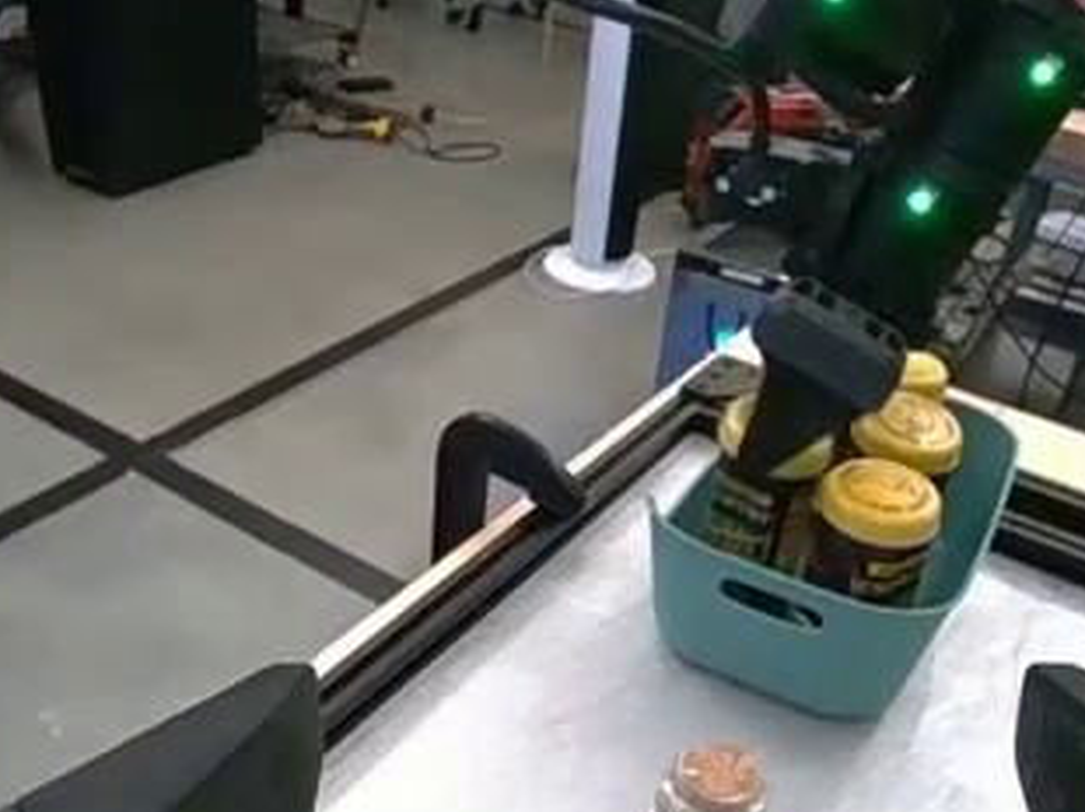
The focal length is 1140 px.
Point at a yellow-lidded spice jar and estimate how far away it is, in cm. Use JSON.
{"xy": [876, 509], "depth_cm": 47.4}
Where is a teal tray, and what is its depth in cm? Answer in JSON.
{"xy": [792, 638], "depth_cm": 49.6}
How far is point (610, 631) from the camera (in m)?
0.562
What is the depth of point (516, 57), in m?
4.860
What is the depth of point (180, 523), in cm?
200.4
